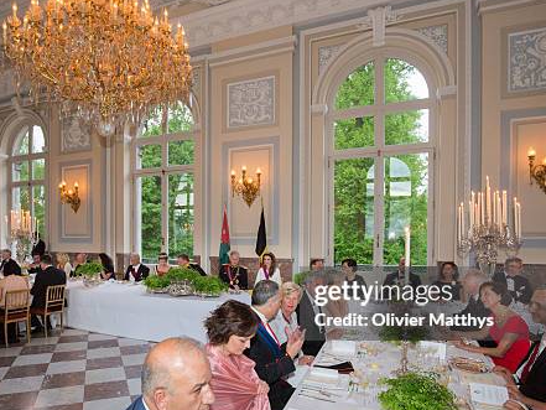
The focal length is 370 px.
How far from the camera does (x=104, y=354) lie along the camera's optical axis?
4935mm

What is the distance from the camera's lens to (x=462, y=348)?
3.37 metres

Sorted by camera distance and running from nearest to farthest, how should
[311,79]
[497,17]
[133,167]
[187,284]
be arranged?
[187,284]
[497,17]
[311,79]
[133,167]

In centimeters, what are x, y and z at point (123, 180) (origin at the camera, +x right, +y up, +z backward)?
(-375, 62, -893)

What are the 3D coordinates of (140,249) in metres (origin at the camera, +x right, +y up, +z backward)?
(-3.39, -1.14, -9.11)

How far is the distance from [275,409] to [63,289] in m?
4.72

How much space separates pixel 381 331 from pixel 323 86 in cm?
521

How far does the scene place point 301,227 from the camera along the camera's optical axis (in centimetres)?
726

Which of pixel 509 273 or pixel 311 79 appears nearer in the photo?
pixel 509 273

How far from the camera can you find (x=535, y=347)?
113 inches

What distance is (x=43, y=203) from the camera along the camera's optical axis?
10.2 m

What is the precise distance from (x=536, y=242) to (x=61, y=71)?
7.00m

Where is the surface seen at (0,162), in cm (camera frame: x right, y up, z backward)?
(-847, 132, -1071)

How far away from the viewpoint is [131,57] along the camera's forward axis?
4424mm

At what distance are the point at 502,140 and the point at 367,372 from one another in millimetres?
5066

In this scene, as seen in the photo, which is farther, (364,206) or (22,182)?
(22,182)

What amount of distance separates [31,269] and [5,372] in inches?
150

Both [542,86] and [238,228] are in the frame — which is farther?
[238,228]

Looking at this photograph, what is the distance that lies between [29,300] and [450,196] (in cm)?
709

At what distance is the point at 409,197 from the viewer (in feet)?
23.2

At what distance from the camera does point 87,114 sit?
4.67m

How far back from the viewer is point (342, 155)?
742 centimetres

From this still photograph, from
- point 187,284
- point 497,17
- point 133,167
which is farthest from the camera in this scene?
point 133,167
